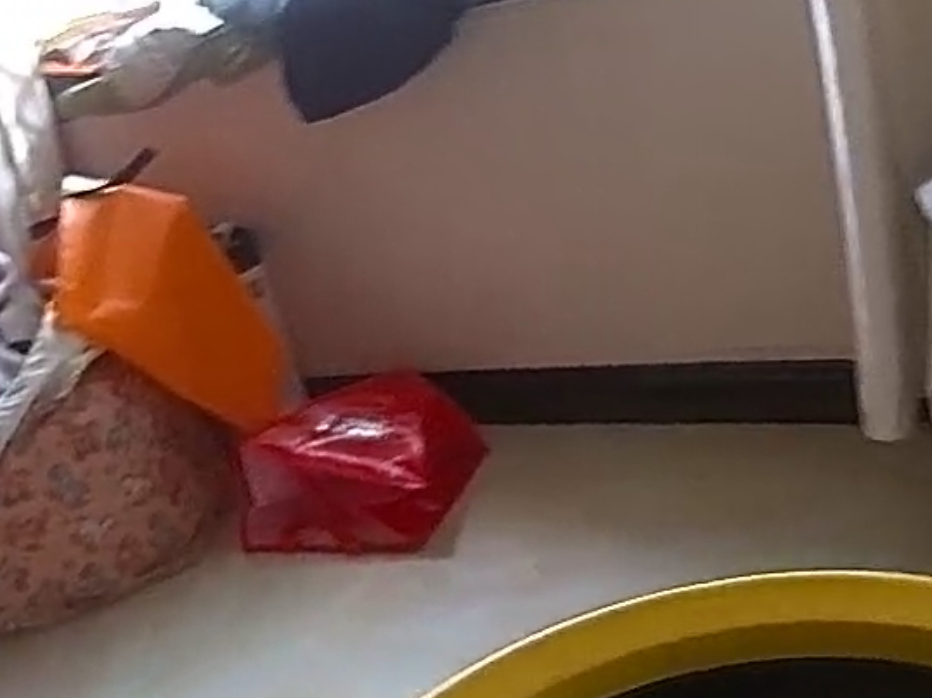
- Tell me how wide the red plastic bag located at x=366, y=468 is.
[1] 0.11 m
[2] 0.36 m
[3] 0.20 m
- [2]
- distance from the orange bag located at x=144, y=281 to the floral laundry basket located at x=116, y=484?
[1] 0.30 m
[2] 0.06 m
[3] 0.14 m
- [1]
